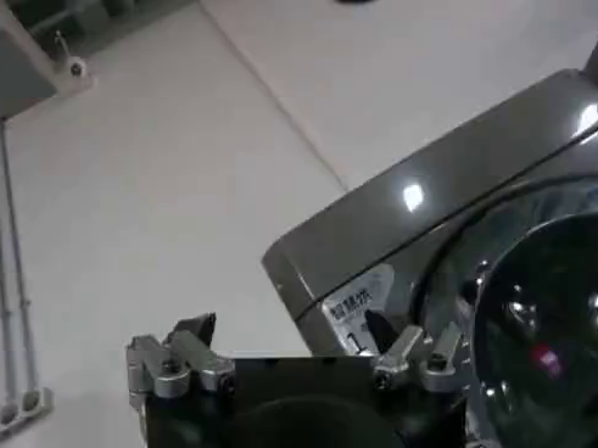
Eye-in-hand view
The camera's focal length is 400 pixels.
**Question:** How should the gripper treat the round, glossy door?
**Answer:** Hold it by its rim and swing it gently on its hinge, without forcing it or scratching the glossy surface.

**Question:** What's the distance to point (565, 381) from the camera position? Answer in a sentence.
**Answer:** It's 515 millimeters away.

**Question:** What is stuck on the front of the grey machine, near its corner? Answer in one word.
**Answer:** Sticker

**Question:** Work out how far the dryer located at (434, 218) is from the camera's viewpoint. Tell me briefly.
**Answer:** 632 millimeters, roughly.

**Question:** Please report the distance between the lens and point (292, 261). Tell me briefly.
**Answer:** Approximately 654 millimeters.

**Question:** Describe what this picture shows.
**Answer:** A tilted view from above a dark gripper shows a grey front-loading laundry machine with a round, dark door, in front of a plain white wall with pipes on the left.

**Question:** Guess how far point (88, 258) is from the lens. Answer in a sentence.
**Answer:** Point (88, 258) sits about 1306 millimeters away.

